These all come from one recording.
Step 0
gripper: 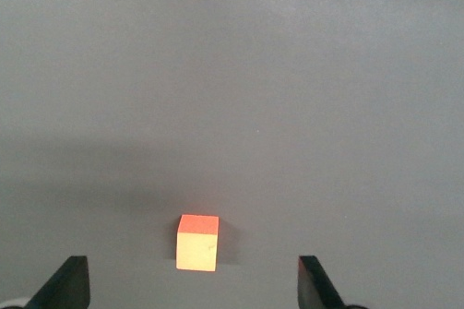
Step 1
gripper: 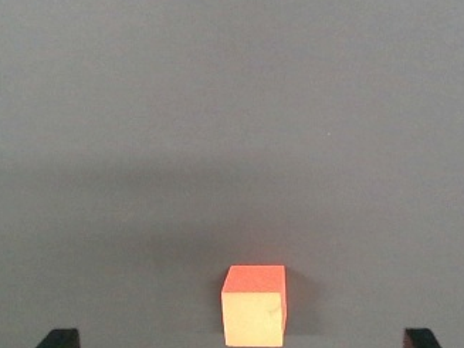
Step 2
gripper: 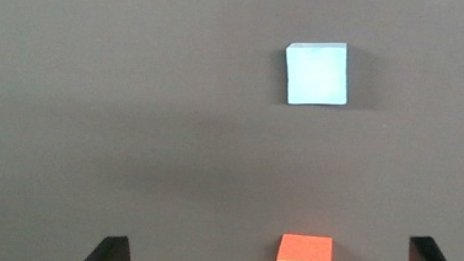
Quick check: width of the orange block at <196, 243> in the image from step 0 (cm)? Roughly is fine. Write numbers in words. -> Six centimetres
